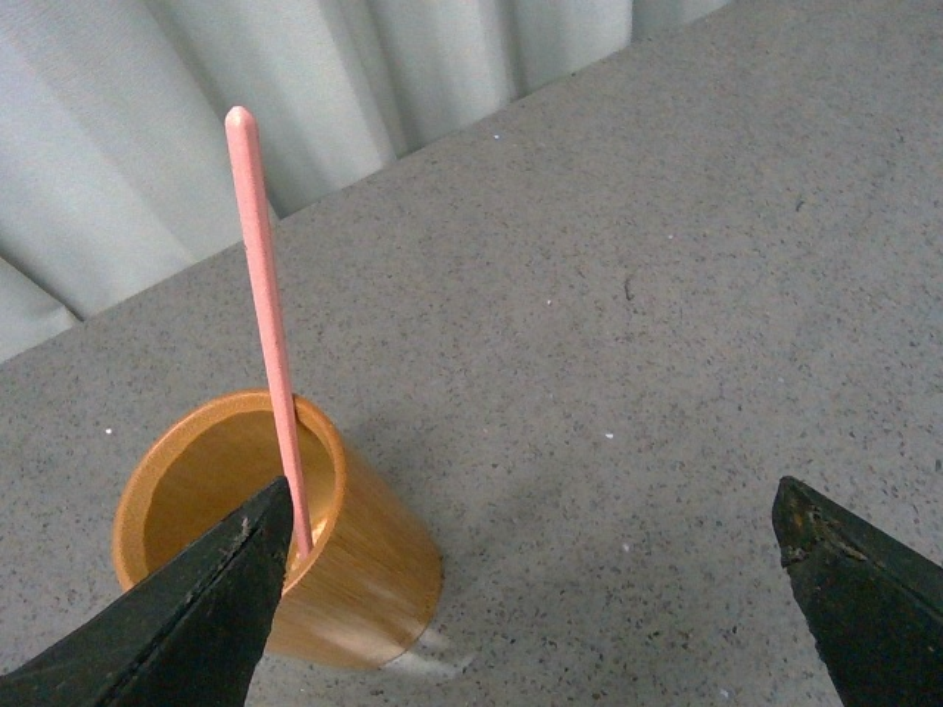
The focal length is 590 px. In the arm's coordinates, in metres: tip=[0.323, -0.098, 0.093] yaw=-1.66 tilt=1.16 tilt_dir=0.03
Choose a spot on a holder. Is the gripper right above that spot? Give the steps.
Holder: at (317, 566)
Going straight down, the gripper lands at: (606, 664)
Offset right in the picture ≈ -0.074 m
Offset up in the picture ≈ 0.010 m
Picture right, in the arm's axes = (cos(yaw), sin(yaw)) = (cos(-1.66), sin(-1.66)) = (-0.089, -0.996)
Picture up, in the arm's axes = (-sin(yaw), cos(yaw)) = (0.996, -0.089)
Move = offset right · picture right + offset up · picture up = -0.074 · (-0.089, -0.996) + 0.010 · (0.996, -0.089) = (0.017, 0.073) m
Target = tip + move = (0.323, -0.098) + (0.017, 0.073) = (0.340, -0.025) m
Distance to move = √(0.017² + 0.073²) = 0.075 m
Lined up (within 0.02 m)? 0.075 ≥ 0.02, so no
